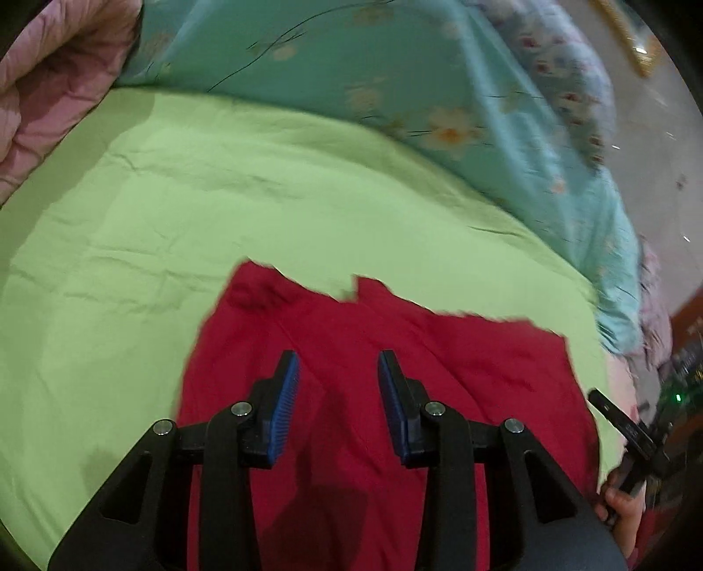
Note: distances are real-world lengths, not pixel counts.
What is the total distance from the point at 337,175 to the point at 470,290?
0.837ft

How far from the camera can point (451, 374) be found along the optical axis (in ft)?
0.538

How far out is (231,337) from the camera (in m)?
0.131

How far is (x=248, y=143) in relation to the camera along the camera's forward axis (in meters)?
0.308

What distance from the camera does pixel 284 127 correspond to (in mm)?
335

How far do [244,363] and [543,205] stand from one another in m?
0.645

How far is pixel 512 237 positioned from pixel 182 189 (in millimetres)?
592

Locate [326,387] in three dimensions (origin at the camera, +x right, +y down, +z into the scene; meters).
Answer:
(-0.006, 0.052, 0.134)

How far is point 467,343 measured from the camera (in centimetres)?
17.5

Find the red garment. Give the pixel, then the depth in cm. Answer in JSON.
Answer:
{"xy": [438, 359], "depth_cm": 16.6}

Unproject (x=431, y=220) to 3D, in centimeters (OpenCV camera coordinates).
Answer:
(14.9, -10.6, 40.7)

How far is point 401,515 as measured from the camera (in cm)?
10.2

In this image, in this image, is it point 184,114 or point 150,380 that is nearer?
point 150,380

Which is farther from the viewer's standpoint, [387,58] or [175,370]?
[387,58]

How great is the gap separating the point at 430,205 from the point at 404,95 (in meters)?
0.188

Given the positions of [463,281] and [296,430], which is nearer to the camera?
[296,430]

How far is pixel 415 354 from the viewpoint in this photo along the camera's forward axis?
159 mm

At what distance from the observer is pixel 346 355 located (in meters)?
0.145
